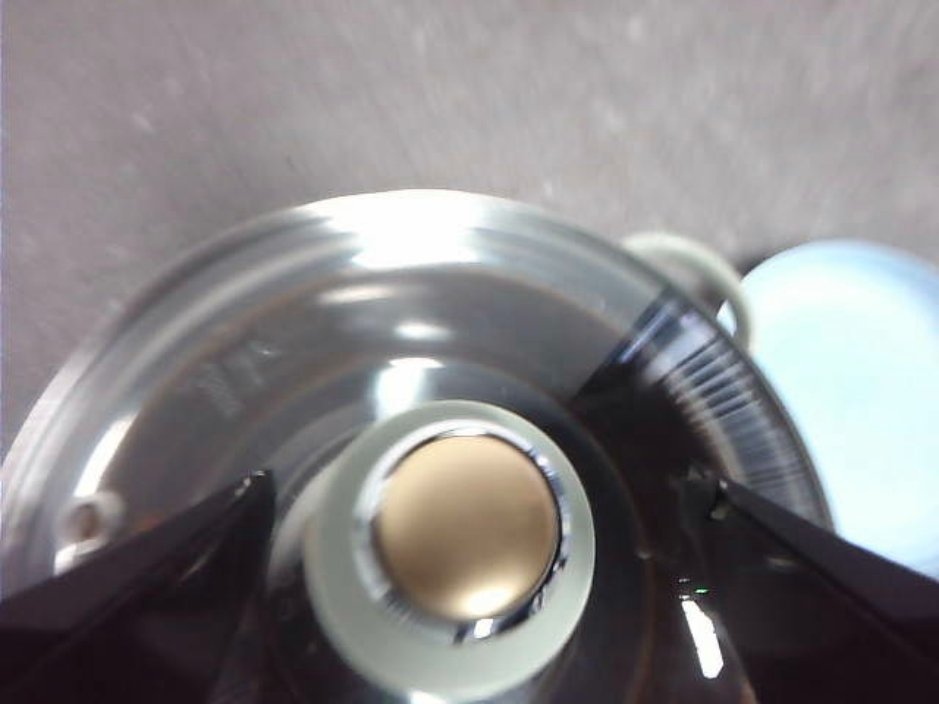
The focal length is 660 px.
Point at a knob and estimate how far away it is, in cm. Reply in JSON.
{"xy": [457, 552], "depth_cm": 13.4}
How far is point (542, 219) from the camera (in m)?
0.224
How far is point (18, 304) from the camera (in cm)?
34.5
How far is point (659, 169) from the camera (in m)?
0.428
